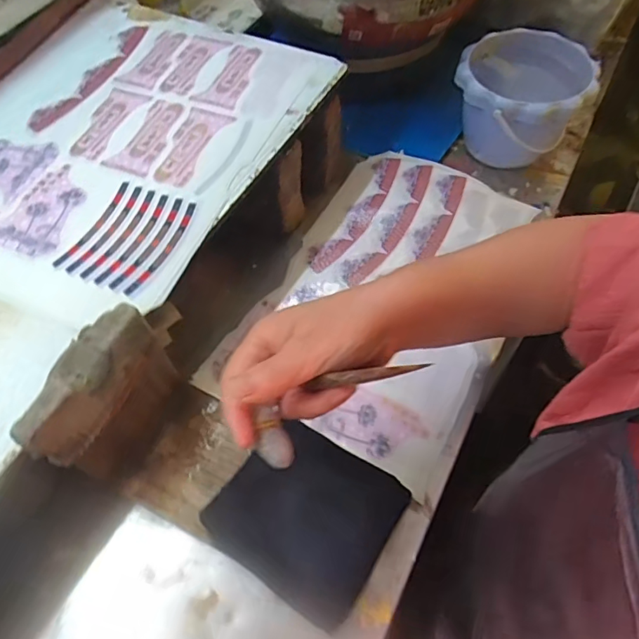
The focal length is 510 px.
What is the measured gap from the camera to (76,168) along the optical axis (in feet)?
1.71

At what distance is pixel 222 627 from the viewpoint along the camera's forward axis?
416mm

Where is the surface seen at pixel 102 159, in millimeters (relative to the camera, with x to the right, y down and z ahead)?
(-224, -165, 528)

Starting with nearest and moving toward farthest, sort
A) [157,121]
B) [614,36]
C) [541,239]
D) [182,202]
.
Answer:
[541,239], [182,202], [157,121], [614,36]

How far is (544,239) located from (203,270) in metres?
0.38

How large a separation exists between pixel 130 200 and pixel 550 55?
0.54m

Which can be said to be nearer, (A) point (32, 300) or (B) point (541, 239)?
(B) point (541, 239)

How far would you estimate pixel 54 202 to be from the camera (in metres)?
0.50

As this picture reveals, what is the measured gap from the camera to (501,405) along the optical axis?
0.85 metres

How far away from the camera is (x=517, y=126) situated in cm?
58.2

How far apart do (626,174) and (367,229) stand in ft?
2.46

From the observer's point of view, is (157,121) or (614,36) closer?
(157,121)

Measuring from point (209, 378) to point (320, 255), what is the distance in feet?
0.65

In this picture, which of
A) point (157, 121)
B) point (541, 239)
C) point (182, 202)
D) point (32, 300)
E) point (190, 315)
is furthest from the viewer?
point (190, 315)

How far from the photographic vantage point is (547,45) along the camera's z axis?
0.64m

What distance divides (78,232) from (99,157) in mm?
104

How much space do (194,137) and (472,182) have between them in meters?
0.35

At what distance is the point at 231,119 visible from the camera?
0.54 m

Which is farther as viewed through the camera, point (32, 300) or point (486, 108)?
point (486, 108)

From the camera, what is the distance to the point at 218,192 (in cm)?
48.7

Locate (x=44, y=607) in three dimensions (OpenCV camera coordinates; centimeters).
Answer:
(-22.9, 24.0, 42.6)

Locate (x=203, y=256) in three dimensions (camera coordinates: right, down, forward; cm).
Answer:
(-13.4, -7.3, 59.5)

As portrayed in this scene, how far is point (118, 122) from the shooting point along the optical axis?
55.6cm
